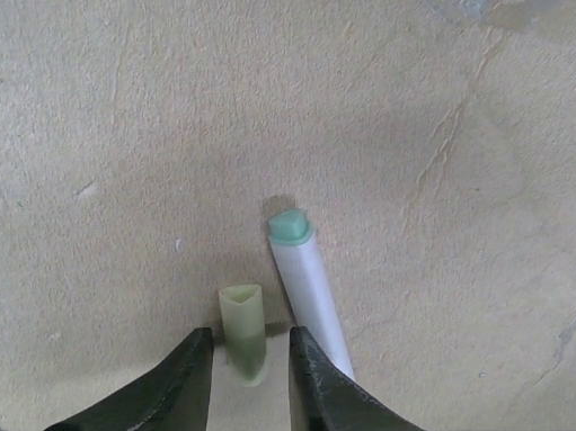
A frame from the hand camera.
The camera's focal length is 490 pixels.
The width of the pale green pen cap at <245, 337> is 1.3 cm.
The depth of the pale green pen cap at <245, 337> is 14.9 cm.
